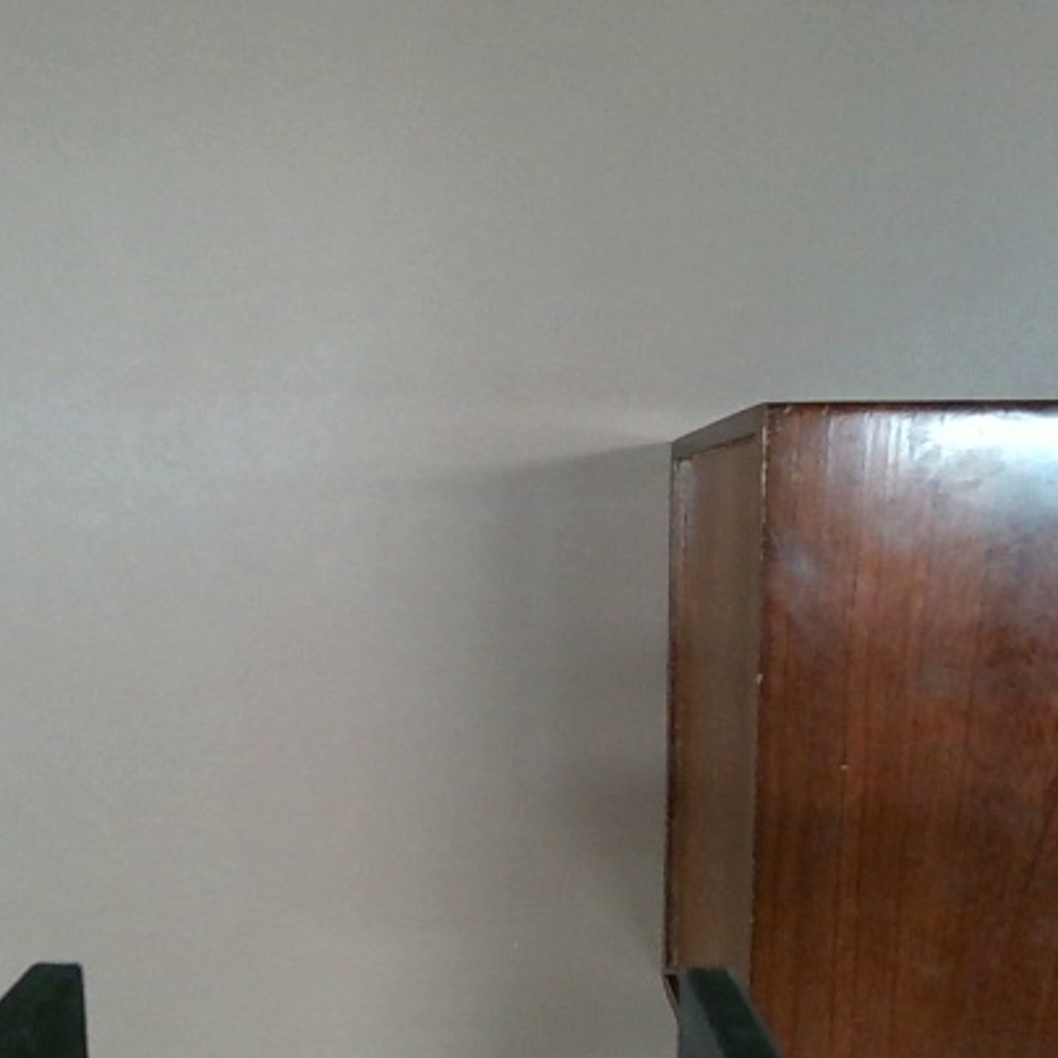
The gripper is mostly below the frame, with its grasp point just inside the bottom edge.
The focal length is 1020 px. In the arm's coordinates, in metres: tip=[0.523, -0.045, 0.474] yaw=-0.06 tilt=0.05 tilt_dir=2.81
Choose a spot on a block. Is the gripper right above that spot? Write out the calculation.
Block: at (973, 628)
Going straight down, the gripper lands at: (466, 678)
Gap right in the picture ≈ 0.221 m
Gap up in the picture ≈ 0.042 m
Picture right, in the arm's axes = (cos(yaw), sin(yaw)) = (cos(-0.06), sin(-0.06)) = (0.998, -0.060)
Picture up, in the arm's axes = (-sin(yaw), cos(yaw)) = (0.060, 0.998)
Move = gap right × picture right + gap up × picture up = 0.221 × (0.998, -0.060) + 0.042 × (0.060, 0.998) = (0.223, 0.029) m
New position = tip + move = (0.523, -0.045) + (0.223, 0.029) = (0.746, -0.016) m
Length of the move = √(0.223² + 0.029²) = 0.225 m
Lined up (within 0.02 m)? 0.225 ≥ 0.02, so no
